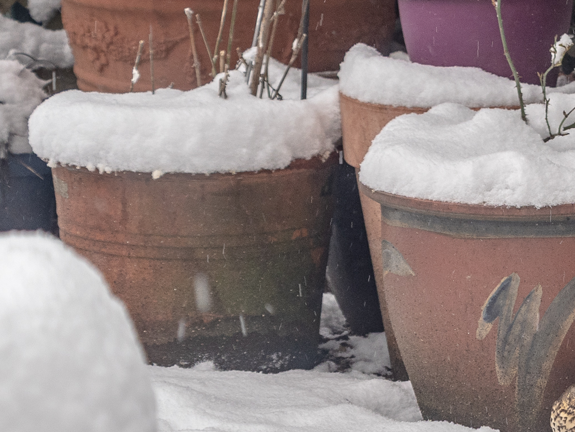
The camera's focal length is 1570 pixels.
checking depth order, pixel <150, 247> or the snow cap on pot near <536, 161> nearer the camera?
snow cap on pot near <536, 161>
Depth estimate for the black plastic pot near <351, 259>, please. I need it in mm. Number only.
2450
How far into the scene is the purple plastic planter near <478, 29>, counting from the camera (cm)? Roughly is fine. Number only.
217
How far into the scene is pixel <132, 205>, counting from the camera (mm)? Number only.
2239
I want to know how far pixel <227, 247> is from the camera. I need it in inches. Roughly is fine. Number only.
89
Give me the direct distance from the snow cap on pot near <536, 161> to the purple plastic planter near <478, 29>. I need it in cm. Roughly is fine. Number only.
30
